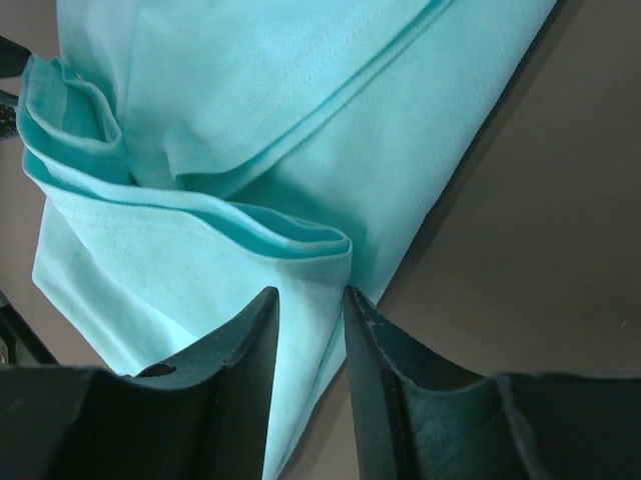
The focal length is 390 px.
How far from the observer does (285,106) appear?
0.498 ft

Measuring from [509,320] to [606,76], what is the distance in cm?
7.8

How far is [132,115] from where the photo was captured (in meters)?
0.19

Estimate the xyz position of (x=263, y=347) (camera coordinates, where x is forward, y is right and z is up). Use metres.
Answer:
(0.105, -0.015, -0.028)

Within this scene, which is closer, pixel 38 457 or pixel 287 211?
pixel 38 457

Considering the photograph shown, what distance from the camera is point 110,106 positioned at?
202 millimetres

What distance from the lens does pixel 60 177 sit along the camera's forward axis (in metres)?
0.17

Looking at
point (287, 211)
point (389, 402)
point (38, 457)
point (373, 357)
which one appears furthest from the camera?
point (287, 211)

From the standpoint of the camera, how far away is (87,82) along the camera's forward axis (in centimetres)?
20.3

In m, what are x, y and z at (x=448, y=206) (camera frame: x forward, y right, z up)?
(0.136, 0.044, 0.013)

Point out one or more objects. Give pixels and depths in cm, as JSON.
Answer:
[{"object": "cloth", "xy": [251, 90], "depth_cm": 15.8}, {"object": "rolled hem", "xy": [251, 236], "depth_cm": 15.3}]

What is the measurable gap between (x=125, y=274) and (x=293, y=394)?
9.8cm

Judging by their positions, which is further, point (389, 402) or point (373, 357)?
point (373, 357)

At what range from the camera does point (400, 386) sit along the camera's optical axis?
0.06 m

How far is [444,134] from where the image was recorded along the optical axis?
4.98 inches

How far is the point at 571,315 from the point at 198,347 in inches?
4.42

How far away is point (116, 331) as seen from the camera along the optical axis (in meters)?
0.25

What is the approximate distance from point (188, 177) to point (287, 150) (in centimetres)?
5.2
